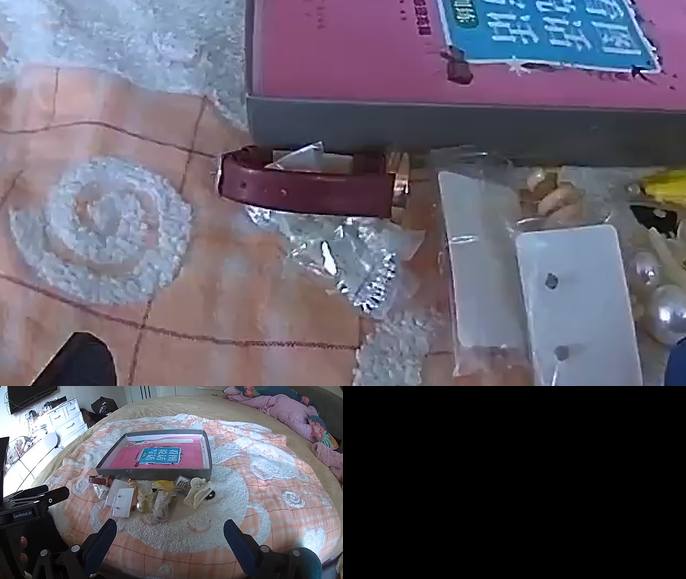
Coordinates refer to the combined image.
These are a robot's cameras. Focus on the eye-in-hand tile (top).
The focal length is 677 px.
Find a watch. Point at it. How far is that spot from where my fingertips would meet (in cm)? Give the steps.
Where the fingertips would meet: at (385, 335), depth: about 13.1 cm
Watch: at (306, 184), depth: about 23.0 cm
Ahead = object depth - fingertip depth = 23.0 - 13.1 = 9.9 cm
Right of the fingertips: about -2.7 cm
Down from the fingertips: about -2.6 cm
Total distance = sqrt(ahead^2 + right^2 + down^2) = sqrt(9.9^2 + (-2.7)^2 + (-2.6)^2) = 10.6 cm
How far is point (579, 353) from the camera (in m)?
0.222
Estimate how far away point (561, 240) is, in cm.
24.1
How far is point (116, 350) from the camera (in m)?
0.214
